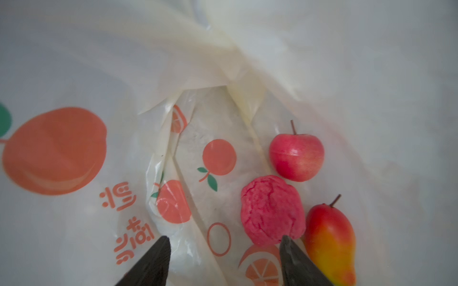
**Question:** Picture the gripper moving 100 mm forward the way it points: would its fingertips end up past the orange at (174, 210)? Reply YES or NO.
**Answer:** YES.

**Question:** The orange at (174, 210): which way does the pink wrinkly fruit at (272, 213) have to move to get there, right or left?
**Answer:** left

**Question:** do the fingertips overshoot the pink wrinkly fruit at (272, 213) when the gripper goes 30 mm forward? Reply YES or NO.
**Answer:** NO.

